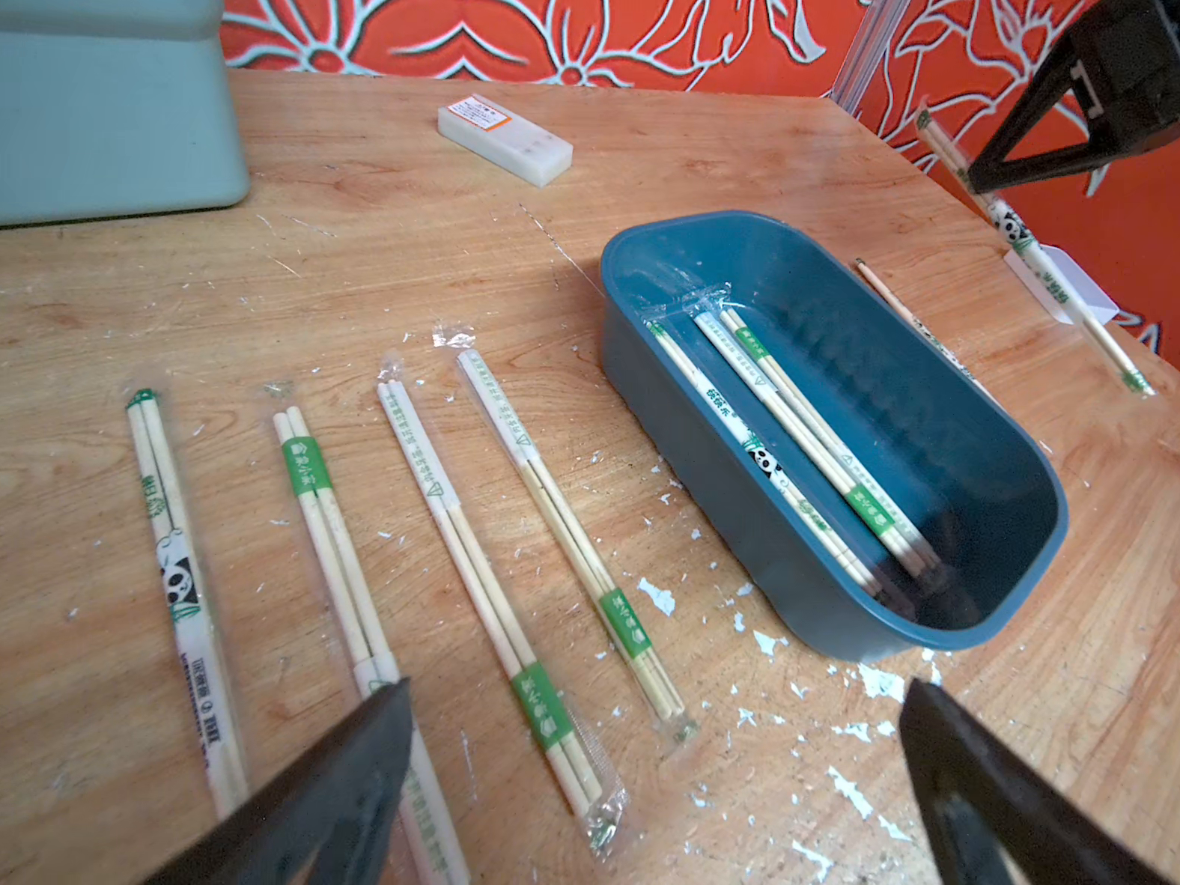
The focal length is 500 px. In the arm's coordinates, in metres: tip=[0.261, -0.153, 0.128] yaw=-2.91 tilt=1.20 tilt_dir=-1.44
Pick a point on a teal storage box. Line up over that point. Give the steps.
Teal storage box: pixel (956, 462)
Going straight down, the gripper lands at: (572, 791)
Gap right in the picture ≈ 0.206 m
Gap up in the picture ≈ 0.153 m
Picture right, in the arm's axes = (cos(yaw), sin(yaw)) = (cos(-2.91), sin(-2.91)) = (-0.973, -0.230)
Picture up, in the arm's axes = (-sin(yaw), cos(yaw)) = (0.230, -0.973)
Move = gap right × picture right + gap up × picture up = 0.206 × (-0.973, -0.230) + 0.153 × (0.230, -0.973) = (-0.165, -0.196) m
New position = tip + move = (0.261, -0.153) + (-0.165, -0.196) = (0.096, -0.349) m
Length of the move = √((-0.165)² + (-0.196)²) = 0.256 m
Lined up already (within 0.02 m)? 0.256 ≥ 0.02, so no
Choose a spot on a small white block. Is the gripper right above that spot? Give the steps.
Small white block: pixel (487, 128)
Going straight down, the gripper lands at: (572, 791)
Gap right in the picture ≈ -0.111 m
Gap up in the picture ≈ 0.398 m
Picture right, in the arm's axes = (cos(yaw), sin(yaw)) = (cos(-2.91), sin(-2.91)) = (-0.973, -0.230)
Picture up, in the arm's axes = (-sin(yaw), cos(yaw)) = (0.230, -0.973)
Move = gap right × picture right + gap up × picture up = -0.111 × (-0.973, -0.230) + 0.398 × (0.230, -0.973) = (0.200, -0.362) m
New position = tip + move = (0.261, -0.153) + (0.200, -0.362) = (0.461, -0.515) m
Length of the move = √(0.200² + (-0.362)²) = 0.414 m
Lined up (within 0.02 m)? 0.414 ≥ 0.02, so no
